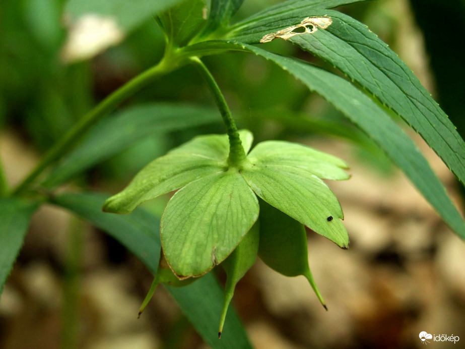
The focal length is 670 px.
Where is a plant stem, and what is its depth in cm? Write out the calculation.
Location: (96, 117)
Edges: (13, 191), (172, 58)
Apparent size = √((172 − 13)² + (191 − 58)²) = 207 px
Real size ≈ 4.2 cm
Depth = focal length × real size / apparent size = 670 × 4.2 / 207 = 13.6 cm
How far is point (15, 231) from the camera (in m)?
0.14
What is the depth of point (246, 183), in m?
0.12
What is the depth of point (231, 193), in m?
0.11
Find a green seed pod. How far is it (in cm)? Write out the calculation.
Location: (239, 266)
Edges: (218, 337), (257, 221)
Apparent size = √((257 − 218)² + (337 − 221)²) = 122 px
Real size ≈ 2.1 cm
Depth = focal length × real size / apparent size = 670 × 2.1 / 122 = 11.5 cm
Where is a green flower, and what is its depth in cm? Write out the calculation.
Location: (232, 196)
Edges: (105, 211), (347, 178)
Apparent size = √((347 − 105)² + (211 − 178)²) = 244 px
Real size ≈ 4.1 cm
Depth = focal length × real size / apparent size = 670 × 4.1 / 244 = 11.3 cm
